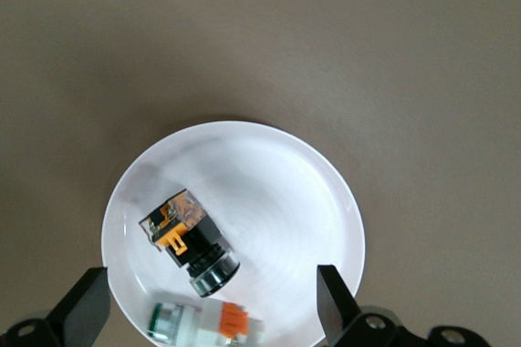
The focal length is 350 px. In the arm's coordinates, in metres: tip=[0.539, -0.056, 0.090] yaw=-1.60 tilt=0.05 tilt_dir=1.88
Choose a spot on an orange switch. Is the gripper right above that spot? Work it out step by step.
Orange switch: pixel (188, 242)
Going straight down, the gripper lands at: (226, 208)
Offset right in the picture ≈ -0.022 m
Offset up in the picture ≈ -0.012 m
Picture right, in the arm's axes = (cos(yaw), sin(yaw)) = (cos(-1.60), sin(-1.60)) = (-0.029, -1.000)
Picture up, in the arm's axes = (-sin(yaw), cos(yaw)) = (1.000, -0.029)
Move = offset right · picture right + offset up · picture up = -0.022 · (-0.029, -1.000) + (-0.012) · (1.000, -0.029) = (-0.011, 0.022) m
New position = tip + move = (0.539, -0.056) + (-0.011, 0.022) = (0.528, -0.034) m
Length of the move = √((-0.011)² + 0.022²) = 0.025 m
Lined up (within 0.02 m)? 0.025 ≥ 0.02, so no
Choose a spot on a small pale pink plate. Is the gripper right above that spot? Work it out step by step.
Small pale pink plate: pixel (288, 197)
Going straight down, the gripper lands at: (226, 208)
Offset right in the picture ≈ 0.046 m
Offset up in the picture ≈ 0.008 m
Picture right, in the arm's axes = (cos(yaw), sin(yaw)) = (cos(-1.60), sin(-1.60)) = (-0.029, -1.000)
Picture up, in the arm's axes = (-sin(yaw), cos(yaw)) = (1.000, -0.029)
Move = offset right · picture right + offset up · picture up = 0.046 · (-0.029, -1.000) + 0.008 · (1.000, -0.029) = (0.007, -0.046) m
New position = tip + move = (0.539, -0.056) + (0.007, -0.046) = (0.546, -0.102) m
Length of the move = √(0.007² + (-0.046)²) = 0.047 m
Lined up (within 0.02 m)? 0.047 ≥ 0.02, so no
